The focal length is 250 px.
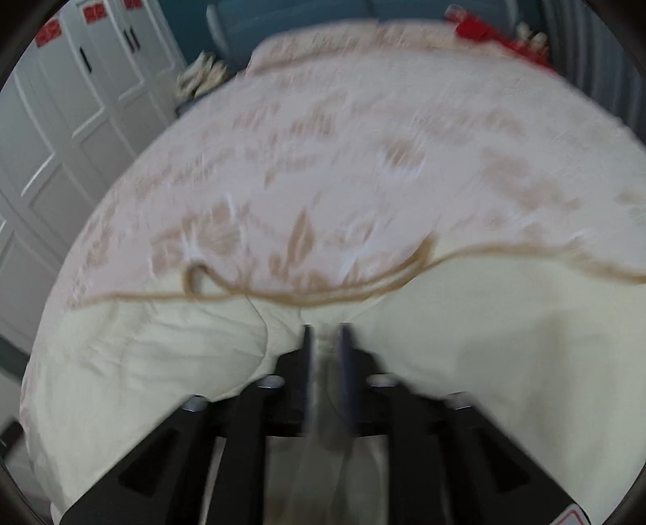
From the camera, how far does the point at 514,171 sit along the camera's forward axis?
0.619 feet

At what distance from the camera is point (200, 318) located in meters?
0.174

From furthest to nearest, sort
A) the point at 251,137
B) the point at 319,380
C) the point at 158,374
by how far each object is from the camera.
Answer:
the point at 251,137, the point at 158,374, the point at 319,380

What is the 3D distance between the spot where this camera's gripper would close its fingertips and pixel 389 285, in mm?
54

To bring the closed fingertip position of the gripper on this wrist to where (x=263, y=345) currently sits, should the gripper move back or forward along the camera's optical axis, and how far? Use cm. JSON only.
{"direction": "forward", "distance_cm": 2.3}

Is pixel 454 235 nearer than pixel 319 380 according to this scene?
No

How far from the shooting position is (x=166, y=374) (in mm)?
152

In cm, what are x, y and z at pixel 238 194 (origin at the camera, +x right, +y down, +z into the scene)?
(-9.7, -8.8, 26.2)

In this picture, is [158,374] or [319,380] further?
[158,374]

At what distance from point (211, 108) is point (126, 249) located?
62.3cm

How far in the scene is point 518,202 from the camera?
0.167 m

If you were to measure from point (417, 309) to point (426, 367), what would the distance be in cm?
3.4

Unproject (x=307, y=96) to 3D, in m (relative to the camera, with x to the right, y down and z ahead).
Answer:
(-0.035, -0.364, 0.429)

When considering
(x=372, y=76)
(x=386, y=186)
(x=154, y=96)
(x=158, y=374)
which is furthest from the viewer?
(x=154, y=96)

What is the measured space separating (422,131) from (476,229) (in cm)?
17.0

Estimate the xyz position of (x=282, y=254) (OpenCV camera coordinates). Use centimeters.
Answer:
(-3.3, -1.3, 19.5)

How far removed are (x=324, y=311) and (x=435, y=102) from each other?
0.380 metres

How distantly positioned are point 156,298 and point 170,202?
0.570 ft

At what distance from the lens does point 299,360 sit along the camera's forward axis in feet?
0.303

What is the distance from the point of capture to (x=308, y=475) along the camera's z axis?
0.099 meters

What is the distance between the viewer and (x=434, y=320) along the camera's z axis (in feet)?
0.427

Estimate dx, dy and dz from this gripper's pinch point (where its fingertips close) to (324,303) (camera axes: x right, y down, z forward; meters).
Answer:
(-0.001, -0.016, 0.031)

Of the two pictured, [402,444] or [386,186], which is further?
[386,186]

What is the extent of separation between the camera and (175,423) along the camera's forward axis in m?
0.052

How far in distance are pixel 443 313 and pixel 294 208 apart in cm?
15.5

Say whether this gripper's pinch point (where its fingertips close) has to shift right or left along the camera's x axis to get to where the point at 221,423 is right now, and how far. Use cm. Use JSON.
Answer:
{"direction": "left", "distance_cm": 3.3}

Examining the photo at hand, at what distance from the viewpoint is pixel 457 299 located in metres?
0.133
